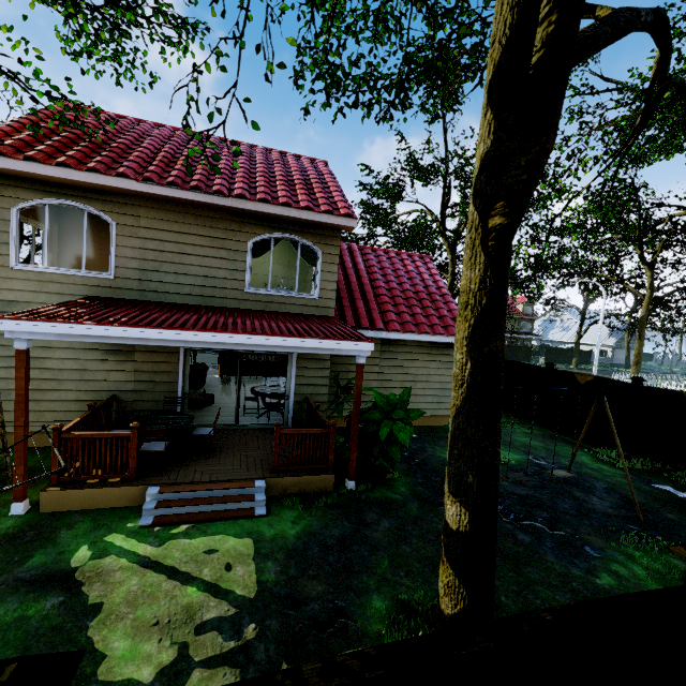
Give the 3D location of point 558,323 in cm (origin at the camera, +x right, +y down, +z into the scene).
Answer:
(3953, -363, 6278)

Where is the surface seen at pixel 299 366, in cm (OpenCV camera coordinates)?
(-123, 65, 970)

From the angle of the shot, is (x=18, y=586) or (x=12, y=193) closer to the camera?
(x=18, y=586)

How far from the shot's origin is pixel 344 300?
11.3m

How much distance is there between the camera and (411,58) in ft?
16.5

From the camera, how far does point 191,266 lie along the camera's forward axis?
28.4ft

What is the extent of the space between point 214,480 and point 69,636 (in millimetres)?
2874

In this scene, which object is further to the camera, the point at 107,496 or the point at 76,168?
the point at 76,168

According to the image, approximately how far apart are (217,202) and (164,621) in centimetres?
794

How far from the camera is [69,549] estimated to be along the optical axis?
4.86m

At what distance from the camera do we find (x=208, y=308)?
8.62 m

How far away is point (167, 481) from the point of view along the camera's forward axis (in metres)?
6.20

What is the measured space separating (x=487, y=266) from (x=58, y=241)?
12.5m

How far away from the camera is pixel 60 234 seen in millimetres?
10281

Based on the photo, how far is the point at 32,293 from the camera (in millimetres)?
7762

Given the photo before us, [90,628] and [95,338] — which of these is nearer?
[90,628]

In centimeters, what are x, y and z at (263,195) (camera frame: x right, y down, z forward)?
(-200, -369, 859)

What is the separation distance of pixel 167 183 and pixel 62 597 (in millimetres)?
7878

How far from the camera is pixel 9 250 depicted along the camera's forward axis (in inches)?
298

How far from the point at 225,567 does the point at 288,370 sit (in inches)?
213

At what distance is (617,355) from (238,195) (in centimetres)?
6201

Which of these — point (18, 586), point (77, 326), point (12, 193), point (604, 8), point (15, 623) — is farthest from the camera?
point (12, 193)

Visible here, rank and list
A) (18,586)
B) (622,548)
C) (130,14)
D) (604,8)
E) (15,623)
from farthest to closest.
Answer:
(130,14)
(622,548)
(18,586)
(15,623)
(604,8)
